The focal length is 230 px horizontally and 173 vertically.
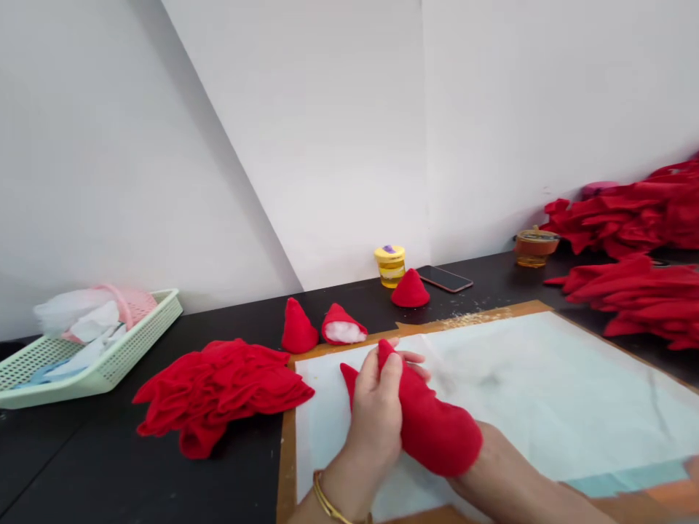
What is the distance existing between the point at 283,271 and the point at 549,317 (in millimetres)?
634

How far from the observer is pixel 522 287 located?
1.945 ft

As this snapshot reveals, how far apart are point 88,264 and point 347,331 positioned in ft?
3.286

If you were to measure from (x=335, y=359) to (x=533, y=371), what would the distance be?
0.315 meters

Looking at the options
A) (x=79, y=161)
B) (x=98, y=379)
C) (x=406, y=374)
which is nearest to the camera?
(x=406, y=374)

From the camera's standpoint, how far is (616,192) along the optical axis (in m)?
0.649

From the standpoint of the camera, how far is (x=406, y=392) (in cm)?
25.7

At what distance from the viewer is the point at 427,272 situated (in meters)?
0.786

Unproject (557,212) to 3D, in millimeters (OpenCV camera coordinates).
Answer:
(665, -213, 772)

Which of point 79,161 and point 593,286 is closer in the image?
point 593,286

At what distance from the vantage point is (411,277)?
527mm

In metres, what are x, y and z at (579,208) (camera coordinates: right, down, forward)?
(0.688, -0.213, 0.727)

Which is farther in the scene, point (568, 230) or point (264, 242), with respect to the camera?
point (568, 230)

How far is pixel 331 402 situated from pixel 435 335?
25.3cm

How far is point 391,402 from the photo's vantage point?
23.1 centimetres

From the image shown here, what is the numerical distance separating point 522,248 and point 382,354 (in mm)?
603

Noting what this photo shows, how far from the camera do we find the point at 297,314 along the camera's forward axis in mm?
469

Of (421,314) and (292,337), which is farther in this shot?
(421,314)

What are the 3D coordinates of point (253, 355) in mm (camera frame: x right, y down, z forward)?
(-181, 232, 419)

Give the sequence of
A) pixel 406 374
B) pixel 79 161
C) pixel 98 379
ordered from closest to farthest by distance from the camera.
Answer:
pixel 406 374 → pixel 98 379 → pixel 79 161

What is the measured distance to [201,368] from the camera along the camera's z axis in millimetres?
361

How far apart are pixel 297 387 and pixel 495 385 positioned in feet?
0.992

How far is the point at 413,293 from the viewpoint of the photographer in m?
0.545
